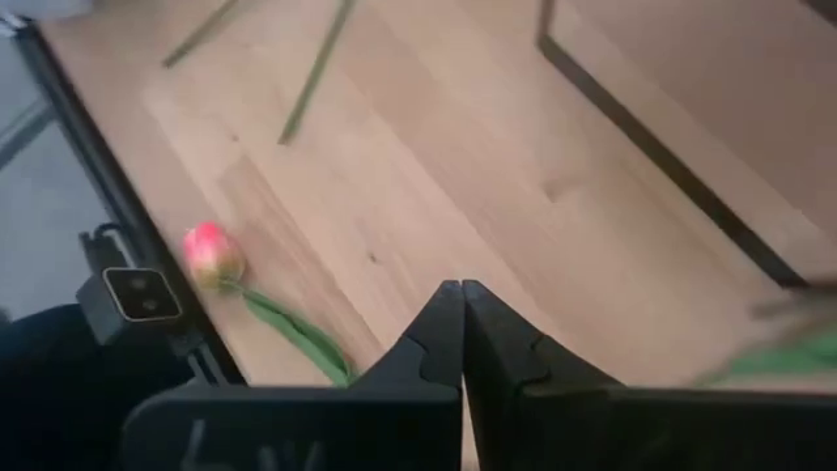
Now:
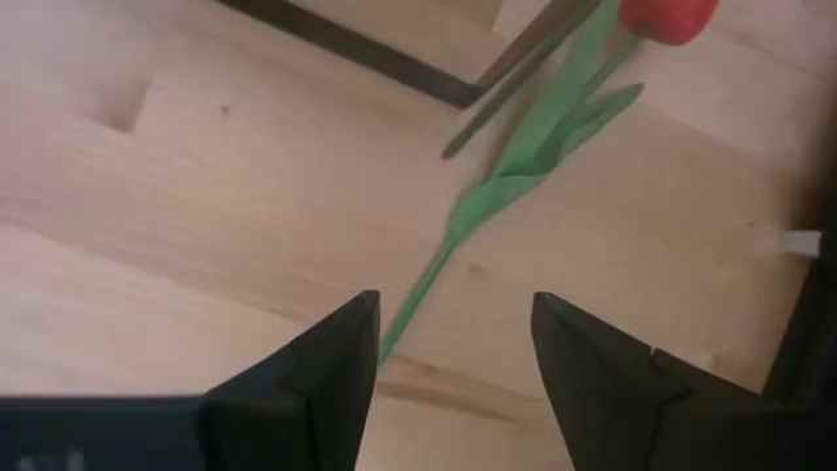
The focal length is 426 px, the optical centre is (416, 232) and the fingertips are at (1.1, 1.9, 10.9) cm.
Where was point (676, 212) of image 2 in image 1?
out of view
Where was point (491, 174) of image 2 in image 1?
[791, 345]
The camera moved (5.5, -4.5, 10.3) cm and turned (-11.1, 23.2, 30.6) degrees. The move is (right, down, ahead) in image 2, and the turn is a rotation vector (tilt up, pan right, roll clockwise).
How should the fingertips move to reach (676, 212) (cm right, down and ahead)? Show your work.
In image 1: out of view, so can't triangulate
Estimated depth ~ 19.0 cm
Right of the camera = (x - centre x) * depth / focal length = (676 - 416) * 19.0 / 426 = 11.6 cm
Down from the camera = (y - centre y) * depth / focal length = (212 - 232) * 19.0 / 426 = -0.9 cm
Offset = (right, down, depth) - fingertips = (11.6, -0.9, 19.0) - (1.1, 1.9, 10.9) = (10.5, -2.8, 8.1) cm
Between the fingers? no
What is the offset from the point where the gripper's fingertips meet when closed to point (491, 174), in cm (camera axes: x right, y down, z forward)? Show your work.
In image 1: (791, 345)
Lens distortion: small
Without the rotation = (791, 345) rotated by (11.1, -23.2, -30.6) degrees = (547, 125)
Disparity in x = 547 - 491 = 56 px
Pixels from centre = 547 - 416 = 131 px
Depth = (focal length * move right - pixels from centre * move ahead) / disparity = (426 * 5.5 - 131 * 10.3) / 56 = (2343 - 1349.3) / 56 = 993.7 / 56 = 17.7 cm
Right of the camera = (x - centre x) * depth / focal length = (491 - 416) * 17.7 / 426 = 3.1 cm
Down from the camera = (y - centre y) * depth / focal length = (174 - 232) * 17.7 / 426 = -2.4 cm
Offset = (right, down, depth) - fingertips = (3.1, -2.4, 17.7) - (1.1, 1.9, 10.9) = (2.0, -4.3, 6.8) cm
Between the fingers? no
